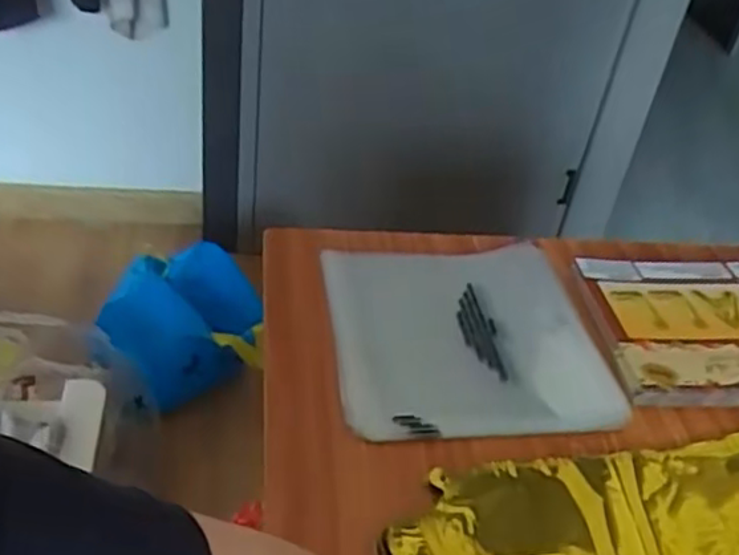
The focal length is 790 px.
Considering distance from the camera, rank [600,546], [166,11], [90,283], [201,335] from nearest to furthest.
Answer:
[600,546] → [201,335] → [166,11] → [90,283]

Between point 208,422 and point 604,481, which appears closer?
point 604,481

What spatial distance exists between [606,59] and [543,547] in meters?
1.25

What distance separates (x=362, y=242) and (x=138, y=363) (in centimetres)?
81.4

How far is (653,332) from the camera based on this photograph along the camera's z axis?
654 mm

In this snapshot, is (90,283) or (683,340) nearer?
(683,340)

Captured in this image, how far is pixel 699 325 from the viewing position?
25.89 inches

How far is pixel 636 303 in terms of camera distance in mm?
676

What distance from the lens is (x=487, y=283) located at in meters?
0.68

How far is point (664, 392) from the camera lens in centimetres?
59.5

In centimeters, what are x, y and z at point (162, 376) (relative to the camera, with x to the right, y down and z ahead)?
(-36.7, 17.5, 140.0)

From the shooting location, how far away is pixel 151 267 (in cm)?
140.9

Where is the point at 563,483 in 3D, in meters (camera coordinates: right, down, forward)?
(0.131, 0.139, 0.532)

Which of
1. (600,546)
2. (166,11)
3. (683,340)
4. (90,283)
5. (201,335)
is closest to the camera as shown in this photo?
(600,546)

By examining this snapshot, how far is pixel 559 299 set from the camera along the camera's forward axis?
695 millimetres

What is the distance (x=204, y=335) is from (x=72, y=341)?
24.1 cm

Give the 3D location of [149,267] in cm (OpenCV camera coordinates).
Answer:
(-39.1, -1.8, 139.9)

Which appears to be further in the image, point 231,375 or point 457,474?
point 231,375

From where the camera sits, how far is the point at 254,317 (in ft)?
4.68

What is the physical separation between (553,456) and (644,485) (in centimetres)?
6.4

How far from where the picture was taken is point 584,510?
517 mm

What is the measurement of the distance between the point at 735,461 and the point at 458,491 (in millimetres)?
213

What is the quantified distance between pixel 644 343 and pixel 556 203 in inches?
51.45
